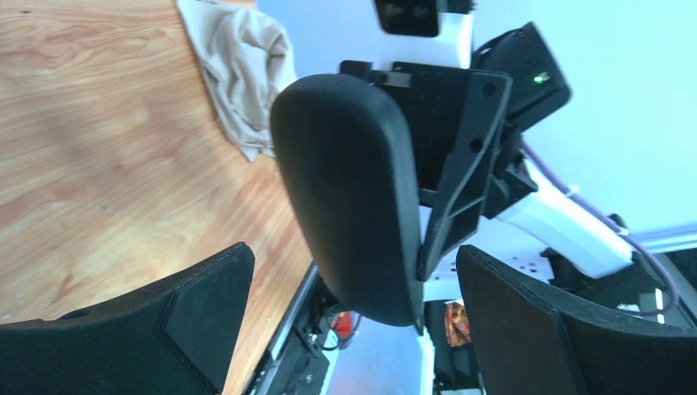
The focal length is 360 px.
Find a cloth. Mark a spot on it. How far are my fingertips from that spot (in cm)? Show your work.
Where the fingertips would meet: pixel (353, 245), depth ≈ 14.9 cm
Cloth: pixel (238, 37), depth ≈ 46.0 cm
Ahead = object depth - fingertip depth = 46.0 - 14.9 = 31.1 cm
Right of the fingertips ≈ -15.1 cm
Down from the fingertips ≈ -23.2 cm
Straight-line distance = √(ahead² + right² + down²) = √(31.1² + (-15.1)² + (-23.2)²) = 41.6 cm
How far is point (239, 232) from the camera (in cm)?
44.1
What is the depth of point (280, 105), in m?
0.139
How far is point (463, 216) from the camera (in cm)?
23.3
